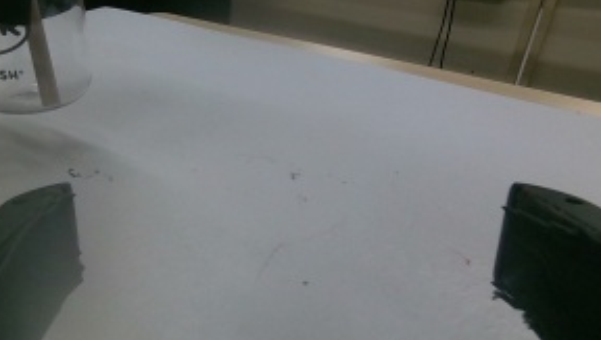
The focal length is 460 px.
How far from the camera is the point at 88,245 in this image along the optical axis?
0.669 feet

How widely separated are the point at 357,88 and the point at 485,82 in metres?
0.174

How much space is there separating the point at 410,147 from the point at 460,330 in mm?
152

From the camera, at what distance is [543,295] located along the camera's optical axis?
0.085m

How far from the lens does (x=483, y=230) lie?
24.0 centimetres

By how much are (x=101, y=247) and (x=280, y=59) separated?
0.304 metres

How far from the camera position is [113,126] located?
1.017ft

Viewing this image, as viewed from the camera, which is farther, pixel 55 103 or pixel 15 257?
pixel 55 103

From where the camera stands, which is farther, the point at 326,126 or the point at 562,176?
the point at 326,126

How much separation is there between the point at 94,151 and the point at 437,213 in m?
0.209

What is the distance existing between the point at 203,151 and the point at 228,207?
0.065m

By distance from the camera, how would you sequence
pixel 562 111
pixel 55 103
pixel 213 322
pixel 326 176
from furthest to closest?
pixel 562 111, pixel 326 176, pixel 55 103, pixel 213 322

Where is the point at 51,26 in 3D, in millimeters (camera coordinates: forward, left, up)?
(216, 126, 73)

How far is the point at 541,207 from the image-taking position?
0.087 meters

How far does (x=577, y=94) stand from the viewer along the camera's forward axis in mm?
1395

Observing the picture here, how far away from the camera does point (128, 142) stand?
0.292 meters

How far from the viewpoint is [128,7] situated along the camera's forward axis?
100.7 cm

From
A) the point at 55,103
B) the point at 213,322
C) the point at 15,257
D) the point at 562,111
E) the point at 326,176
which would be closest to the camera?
the point at 15,257

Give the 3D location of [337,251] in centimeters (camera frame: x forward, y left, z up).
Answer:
(21.7, -1.6, -3.8)

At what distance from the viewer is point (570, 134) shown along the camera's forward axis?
0.349 meters

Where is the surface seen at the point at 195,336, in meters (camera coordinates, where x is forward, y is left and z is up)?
(0.168, 0.040, -0.063)

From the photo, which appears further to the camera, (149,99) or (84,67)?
(149,99)

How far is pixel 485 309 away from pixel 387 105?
0.212 metres
